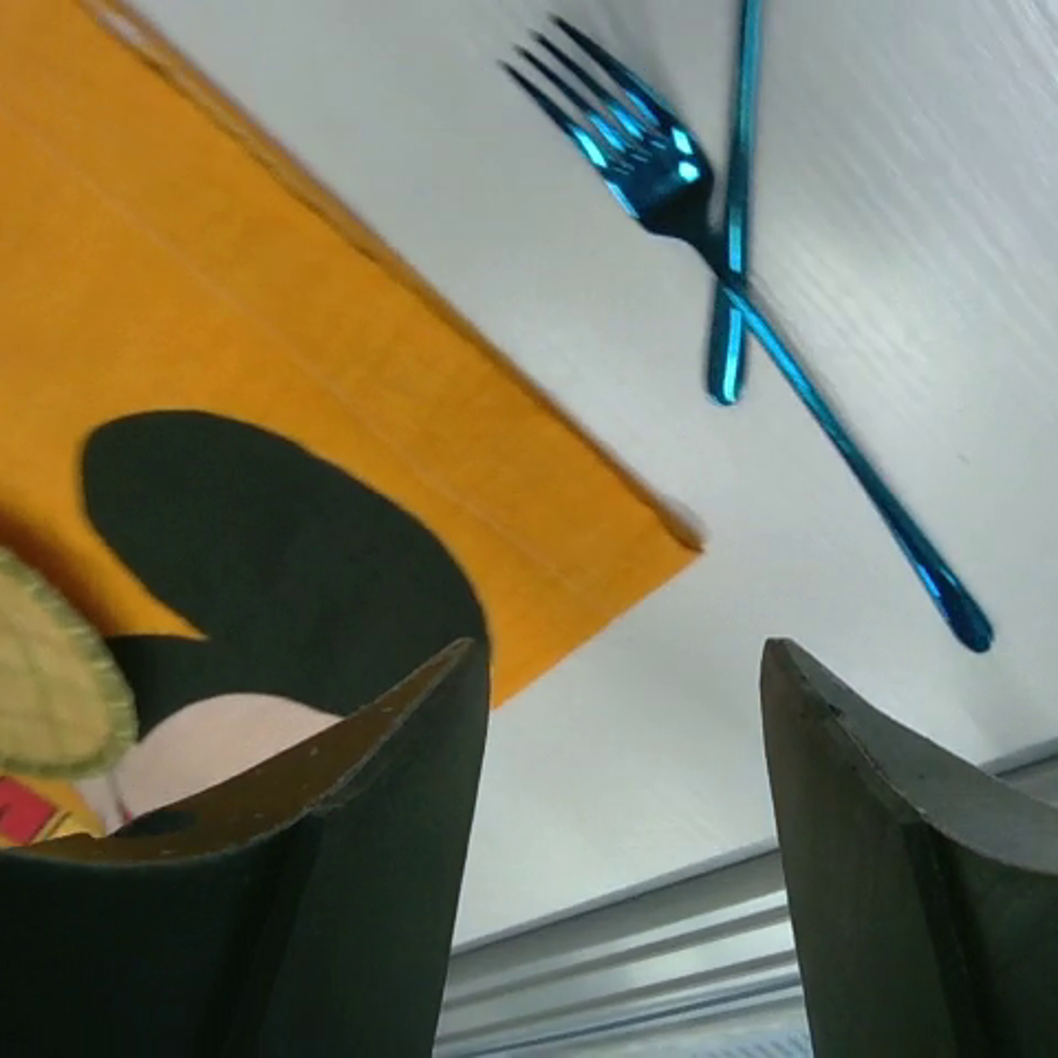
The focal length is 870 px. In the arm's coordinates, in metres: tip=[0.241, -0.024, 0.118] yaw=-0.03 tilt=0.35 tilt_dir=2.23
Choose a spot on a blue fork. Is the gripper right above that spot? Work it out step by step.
Blue fork: pixel (651, 164)
Where the gripper would land: (719, 383)
Offset right in the image ≈ -0.021 m
Offset up in the image ≈ 0.056 m
Image right, in the arm's axes = (cos(yaw), sin(yaw)) = (cos(-0.03), sin(-0.03)) = (1.000, -0.030)
Image up, in the arm's axes = (-sin(yaw), cos(yaw)) = (0.030, 1.000)
Move = offset right × image right + offset up × image up = -0.021 × (1.000, -0.030) + 0.056 × (0.030, 1.000) = (-0.019, 0.057) m
Target = tip + move = (0.241, -0.024) + (-0.019, 0.057) = (0.222, 0.033) m
Length of the move = √((-0.019)² + 0.057²) = 0.060 m
Lined up (within 0.02 m)? 0.060 ≥ 0.02, so no
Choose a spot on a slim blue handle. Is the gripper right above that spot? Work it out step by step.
Slim blue handle: pixel (964, 616)
Where the gripper would land: (719, 383)
Offset right in the image ≈ 0.080 m
Offset up in the image ≈ -0.071 m
Image right, in the arm's axes = (cos(yaw), sin(yaw)) = (cos(-0.03), sin(-0.03)) = (1.000, -0.030)
Image up, in the arm's axes = (-sin(yaw), cos(yaw)) = (0.030, 1.000)
Move = offset right × image right + offset up × image up = 0.080 × (1.000, -0.030) + (-0.071) × (0.030, 1.000) = (0.078, -0.073) m
Target = tip + move = (0.241, -0.024) + (0.078, -0.073) = (0.319, -0.097) m
Length of the move = √(0.078² + (-0.073)²) = 0.107 m
Lined up (within 0.02 m)? 0.107 ≥ 0.02, so no
